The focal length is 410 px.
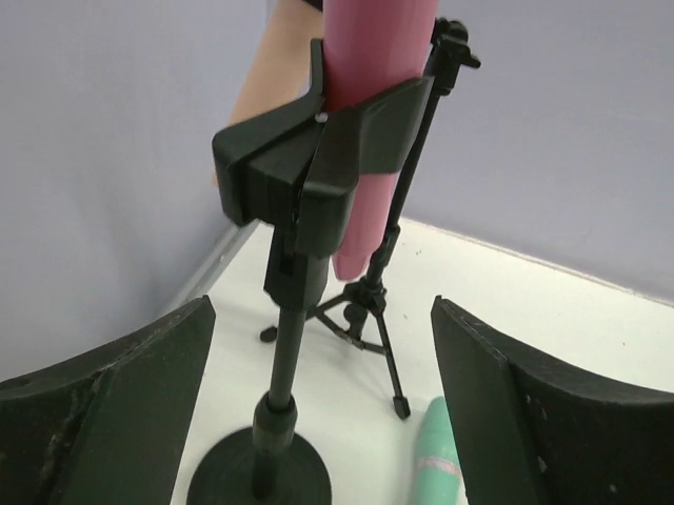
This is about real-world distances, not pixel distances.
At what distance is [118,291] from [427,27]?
1.202ft

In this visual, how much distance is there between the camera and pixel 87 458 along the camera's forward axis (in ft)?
0.25

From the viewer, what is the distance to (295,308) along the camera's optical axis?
164 mm

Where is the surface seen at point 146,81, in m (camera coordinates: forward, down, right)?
(0.332, -0.143, -0.157)

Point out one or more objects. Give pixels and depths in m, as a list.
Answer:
- tripod stand (363, 316): 0.399 m
- teal microphone (434, 458): 0.334 m
- pink microphone (377, 47): 0.123 m
- round-base stand (258, 473): 0.282 m

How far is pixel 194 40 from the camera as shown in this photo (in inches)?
14.92

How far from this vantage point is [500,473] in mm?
89

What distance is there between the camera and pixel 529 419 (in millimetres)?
76

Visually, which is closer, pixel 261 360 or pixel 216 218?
pixel 261 360

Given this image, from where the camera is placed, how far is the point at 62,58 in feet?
0.82

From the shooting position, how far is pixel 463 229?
65.3cm

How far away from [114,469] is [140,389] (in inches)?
0.67

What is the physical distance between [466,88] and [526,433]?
20.77 inches

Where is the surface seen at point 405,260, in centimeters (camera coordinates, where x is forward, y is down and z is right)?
(58.0, 0.4, 9.3)

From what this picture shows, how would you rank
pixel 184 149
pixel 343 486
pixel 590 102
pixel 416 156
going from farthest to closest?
pixel 590 102 > pixel 184 149 > pixel 343 486 > pixel 416 156

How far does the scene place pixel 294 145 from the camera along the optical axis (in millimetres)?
118

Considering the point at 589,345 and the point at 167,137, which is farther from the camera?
the point at 589,345

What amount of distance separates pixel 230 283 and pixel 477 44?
41.0 cm
